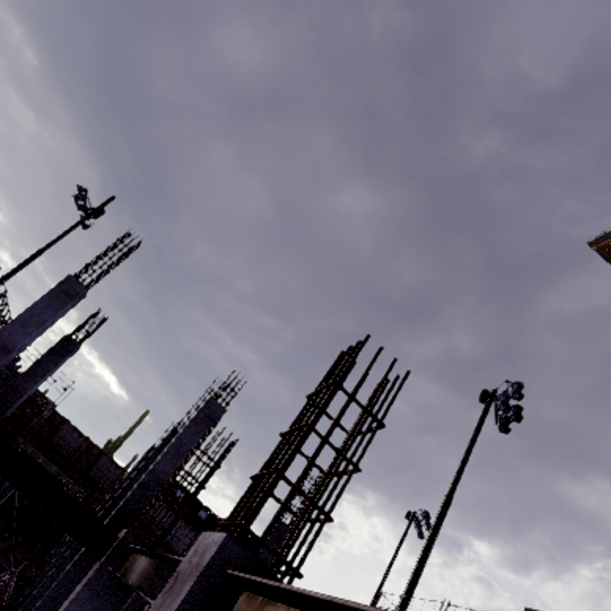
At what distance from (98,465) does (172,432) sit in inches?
1071

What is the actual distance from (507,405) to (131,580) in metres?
19.9

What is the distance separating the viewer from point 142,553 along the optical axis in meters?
6.26

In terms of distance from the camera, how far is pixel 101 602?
6783 mm

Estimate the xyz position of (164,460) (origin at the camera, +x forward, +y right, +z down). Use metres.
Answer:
(12.48, -3.55, 3.83)

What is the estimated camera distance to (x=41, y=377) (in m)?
16.5

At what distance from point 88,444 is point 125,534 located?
37.7 metres

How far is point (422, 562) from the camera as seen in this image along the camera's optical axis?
19289mm

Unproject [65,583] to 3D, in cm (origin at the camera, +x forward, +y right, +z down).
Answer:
(1072, -519, 594)

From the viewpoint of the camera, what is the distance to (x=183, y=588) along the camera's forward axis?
299cm

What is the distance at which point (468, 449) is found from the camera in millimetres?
22183

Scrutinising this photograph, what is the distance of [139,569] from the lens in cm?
598

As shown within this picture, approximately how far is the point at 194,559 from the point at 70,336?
1601 centimetres

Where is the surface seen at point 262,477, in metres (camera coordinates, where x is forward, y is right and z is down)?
(3.65, -0.33, 1.23)

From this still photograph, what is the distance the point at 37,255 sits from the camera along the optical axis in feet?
89.7

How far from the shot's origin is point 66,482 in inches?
895

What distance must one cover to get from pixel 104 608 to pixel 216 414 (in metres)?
6.78
